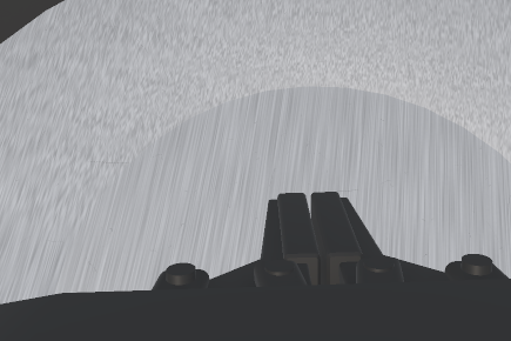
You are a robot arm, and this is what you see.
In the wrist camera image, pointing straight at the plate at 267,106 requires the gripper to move up.
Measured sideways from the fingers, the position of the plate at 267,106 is 8 mm left.
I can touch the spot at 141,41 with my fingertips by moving 45 mm left, 33 mm up and 58 mm forward.
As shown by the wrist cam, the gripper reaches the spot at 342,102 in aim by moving up.
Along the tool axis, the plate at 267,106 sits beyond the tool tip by 51 mm.
